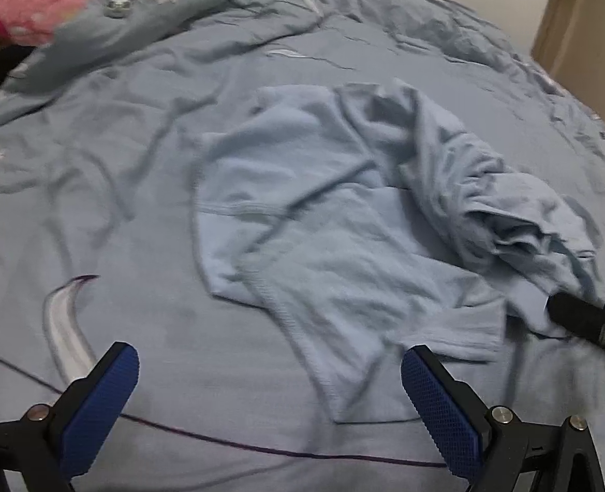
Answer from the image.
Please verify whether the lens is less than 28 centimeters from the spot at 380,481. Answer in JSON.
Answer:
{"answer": true}
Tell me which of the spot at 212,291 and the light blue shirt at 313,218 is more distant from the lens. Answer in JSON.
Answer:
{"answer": "light blue shirt at 313,218"}
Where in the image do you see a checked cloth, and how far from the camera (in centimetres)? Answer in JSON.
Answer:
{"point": null, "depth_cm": null}
